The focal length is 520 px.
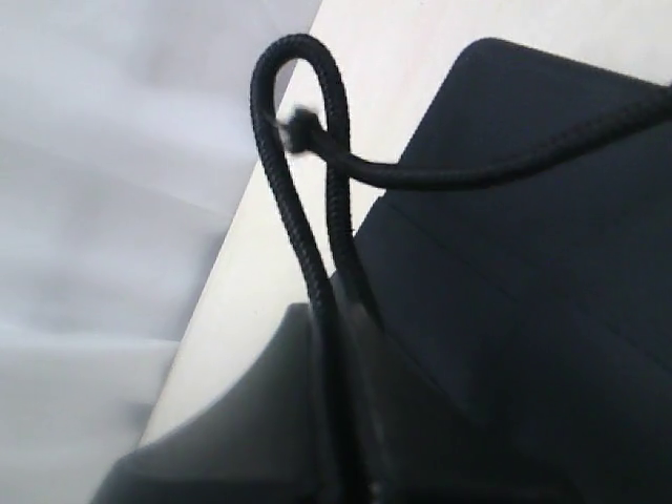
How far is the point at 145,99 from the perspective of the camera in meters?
0.38

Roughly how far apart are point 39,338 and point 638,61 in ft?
1.34

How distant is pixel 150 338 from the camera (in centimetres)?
43.6

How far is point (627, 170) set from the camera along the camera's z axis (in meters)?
0.14

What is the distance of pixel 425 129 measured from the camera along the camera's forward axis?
20.1 centimetres

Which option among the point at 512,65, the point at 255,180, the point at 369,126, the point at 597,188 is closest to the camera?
the point at 597,188

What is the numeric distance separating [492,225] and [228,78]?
0.31 m

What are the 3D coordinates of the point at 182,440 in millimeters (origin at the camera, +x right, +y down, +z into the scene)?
(-18, 25, 63)

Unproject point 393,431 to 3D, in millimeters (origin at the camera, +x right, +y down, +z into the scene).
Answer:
(7, 26, 66)

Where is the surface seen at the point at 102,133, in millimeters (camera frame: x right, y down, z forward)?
(-166, -68, 373)

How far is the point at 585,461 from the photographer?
130 mm

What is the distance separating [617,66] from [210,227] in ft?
1.06

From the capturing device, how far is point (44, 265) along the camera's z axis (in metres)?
0.38

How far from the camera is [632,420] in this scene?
4.92 inches

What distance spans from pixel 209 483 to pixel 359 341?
4.8cm

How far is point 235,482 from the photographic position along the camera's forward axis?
5.1 centimetres

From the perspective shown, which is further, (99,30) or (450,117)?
(99,30)

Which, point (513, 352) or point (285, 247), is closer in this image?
point (513, 352)

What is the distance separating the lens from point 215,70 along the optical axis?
411mm

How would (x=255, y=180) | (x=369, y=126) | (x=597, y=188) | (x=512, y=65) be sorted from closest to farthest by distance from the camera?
(x=597, y=188) < (x=512, y=65) < (x=369, y=126) < (x=255, y=180)

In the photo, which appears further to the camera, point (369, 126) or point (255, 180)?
point (255, 180)

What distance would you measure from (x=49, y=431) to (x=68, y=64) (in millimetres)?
275

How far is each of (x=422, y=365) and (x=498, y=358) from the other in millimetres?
28
